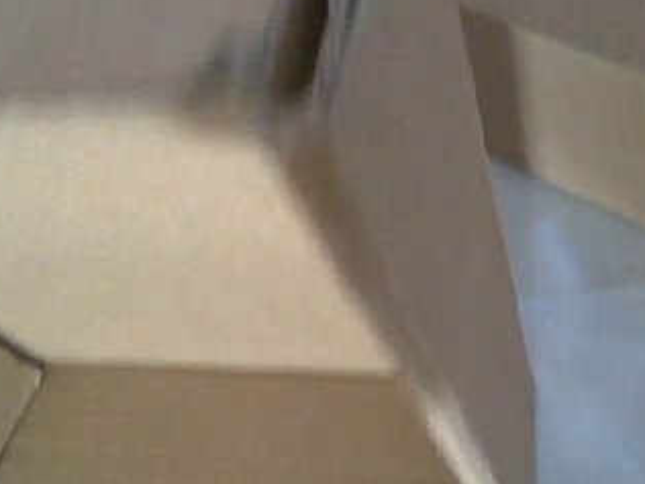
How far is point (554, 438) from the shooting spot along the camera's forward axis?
0.19 meters

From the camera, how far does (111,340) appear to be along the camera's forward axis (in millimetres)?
229

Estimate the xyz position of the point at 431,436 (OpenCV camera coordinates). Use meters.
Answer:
(0.028, 0.049, 0.199)

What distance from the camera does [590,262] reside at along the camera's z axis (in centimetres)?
21.1

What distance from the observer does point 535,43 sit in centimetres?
19.3

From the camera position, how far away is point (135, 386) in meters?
0.23

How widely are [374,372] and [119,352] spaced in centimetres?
7.4

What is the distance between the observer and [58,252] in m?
0.19

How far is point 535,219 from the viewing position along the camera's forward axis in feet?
0.73

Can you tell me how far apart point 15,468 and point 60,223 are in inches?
3.59

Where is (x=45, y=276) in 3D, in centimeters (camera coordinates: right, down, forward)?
(-6.4, 0.9, 20.1)

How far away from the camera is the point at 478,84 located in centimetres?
22.0

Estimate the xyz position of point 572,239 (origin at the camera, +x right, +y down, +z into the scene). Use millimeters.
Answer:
(69, -1, 216)

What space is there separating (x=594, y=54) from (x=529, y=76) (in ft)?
0.07

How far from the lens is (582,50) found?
185 millimetres
